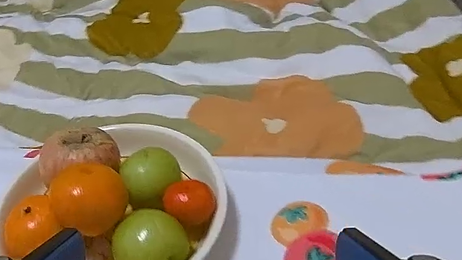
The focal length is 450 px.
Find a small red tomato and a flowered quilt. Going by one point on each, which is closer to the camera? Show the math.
Small red tomato: pixel (188, 199), depth ≈ 33.0 cm
Flowered quilt: pixel (345, 60), depth ≈ 77.4 cm
Comparison: 33.0 < 77.4
Answer: small red tomato
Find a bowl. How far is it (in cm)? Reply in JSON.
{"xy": [195, 161], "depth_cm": 39.1}
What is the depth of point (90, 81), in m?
0.897
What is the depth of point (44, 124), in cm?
82.6
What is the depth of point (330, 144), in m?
0.666
